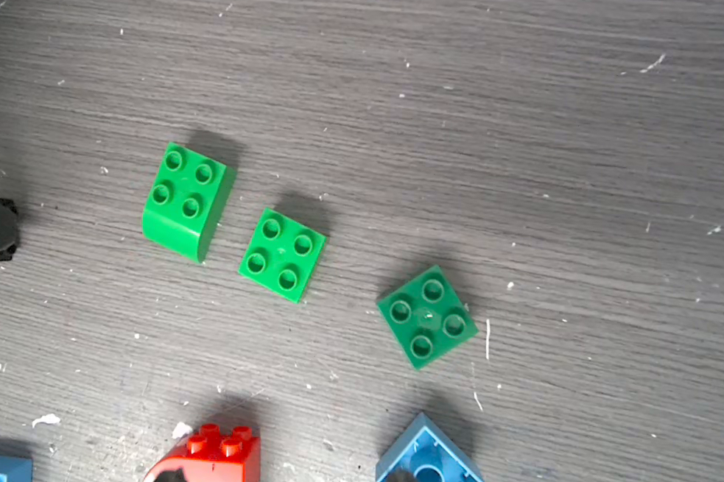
Please report the distance between the lens and the curved green brick @ 189,191. Measure in centimetres.
Close to 23.7 centimetres.
How wide is the green square brick @ 425,313, so I know how far to open the claw (centimetres)?
Probably around 3.1 centimetres.
would the curved green brick @ 189,191 be more than 9 centimetres across
Reply YES or NO.
NO
